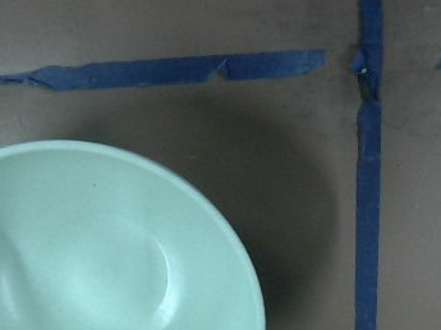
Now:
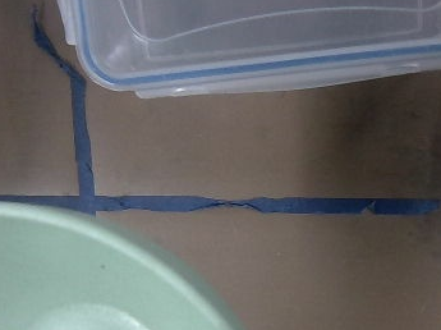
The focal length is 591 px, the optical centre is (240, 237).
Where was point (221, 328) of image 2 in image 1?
moved
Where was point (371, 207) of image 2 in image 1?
[221, 70]
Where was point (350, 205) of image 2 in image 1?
[189, 68]
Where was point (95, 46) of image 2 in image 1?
out of view
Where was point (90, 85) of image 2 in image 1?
out of view
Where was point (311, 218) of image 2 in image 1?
[131, 94]
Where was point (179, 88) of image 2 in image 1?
out of view
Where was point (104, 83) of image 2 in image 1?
out of view
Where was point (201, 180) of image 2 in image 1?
out of view
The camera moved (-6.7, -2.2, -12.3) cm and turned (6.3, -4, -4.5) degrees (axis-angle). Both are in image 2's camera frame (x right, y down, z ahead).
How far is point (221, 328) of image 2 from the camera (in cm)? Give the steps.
In image 1: it moved, so can't triangulate
Depth by eye: about 13.9 cm
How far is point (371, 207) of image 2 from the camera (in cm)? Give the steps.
In image 1: (221, 70)
Lens distortion: small
Without the rotation = (221, 70) rotated by (-6.3, 4, 4.5) degrees = (273, 139)
Disparity in x = 273 - 371 = -98 px
Pixels from centre = 273 - 240 = 33 px
Depth = (focal length * move right - pixels from centre * move ahead) / disparity = (591 * (-6.7) - 33 * (-12.3)) / (-98) = (-3959.7 - (-405.9)) / (-98) = -3553.8 / (-98) = 36.3 cm
